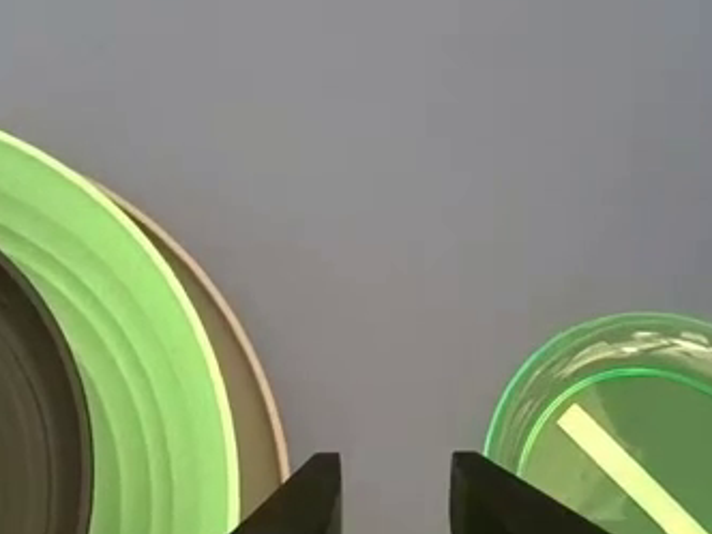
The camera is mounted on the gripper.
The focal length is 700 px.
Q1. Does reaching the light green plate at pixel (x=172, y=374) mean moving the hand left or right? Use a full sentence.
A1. To bring the tool in line with the light green plate at pixel (x=172, y=374), nudge it left.

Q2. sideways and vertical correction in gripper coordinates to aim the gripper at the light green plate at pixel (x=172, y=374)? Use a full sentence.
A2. To line the gripper up with the light green plate at pixel (x=172, y=374) in its own frame, it should move 5.9 centimetres left and 2.3 centimetres down.

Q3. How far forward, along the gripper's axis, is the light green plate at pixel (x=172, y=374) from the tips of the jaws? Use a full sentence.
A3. Counting only the direction the gripper points, the light green plate at pixel (x=172, y=374) is ahead of the jaw tips by 10.4 centimetres.

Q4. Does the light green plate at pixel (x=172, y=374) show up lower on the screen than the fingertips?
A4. No.

